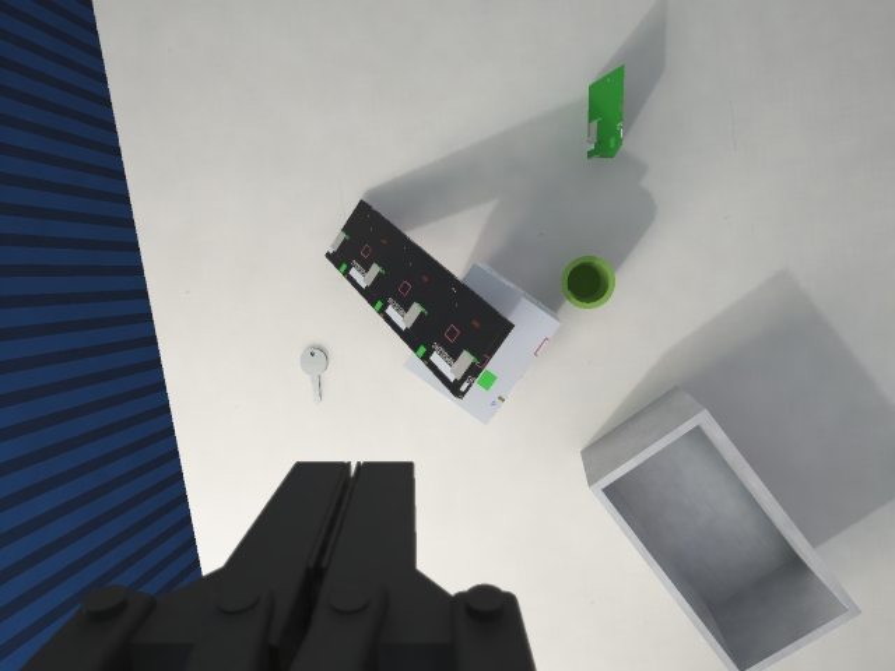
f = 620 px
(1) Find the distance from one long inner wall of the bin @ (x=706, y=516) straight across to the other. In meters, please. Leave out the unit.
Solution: 0.083
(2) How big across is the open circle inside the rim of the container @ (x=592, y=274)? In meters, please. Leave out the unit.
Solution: 0.030
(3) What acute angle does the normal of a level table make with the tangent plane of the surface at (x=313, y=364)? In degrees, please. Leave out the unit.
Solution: 89
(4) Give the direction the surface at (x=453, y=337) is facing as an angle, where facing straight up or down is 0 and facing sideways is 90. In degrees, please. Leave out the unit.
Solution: 41
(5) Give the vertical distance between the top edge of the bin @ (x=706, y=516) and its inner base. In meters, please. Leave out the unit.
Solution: 0.081
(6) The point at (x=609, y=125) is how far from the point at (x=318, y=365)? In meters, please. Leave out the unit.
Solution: 0.304
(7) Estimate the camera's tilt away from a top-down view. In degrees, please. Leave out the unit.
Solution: 10
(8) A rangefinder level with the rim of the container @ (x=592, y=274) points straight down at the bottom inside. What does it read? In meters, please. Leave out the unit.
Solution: 0.040
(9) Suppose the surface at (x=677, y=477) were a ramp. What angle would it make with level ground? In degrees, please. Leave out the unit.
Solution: 0
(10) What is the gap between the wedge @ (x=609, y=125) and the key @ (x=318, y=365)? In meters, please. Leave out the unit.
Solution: 0.271
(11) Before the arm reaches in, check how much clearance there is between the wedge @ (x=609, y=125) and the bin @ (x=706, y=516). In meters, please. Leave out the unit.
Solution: 0.188
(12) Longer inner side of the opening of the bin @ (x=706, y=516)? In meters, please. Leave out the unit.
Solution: 0.159
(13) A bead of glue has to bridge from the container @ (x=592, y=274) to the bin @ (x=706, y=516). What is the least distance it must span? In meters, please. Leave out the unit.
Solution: 0.092
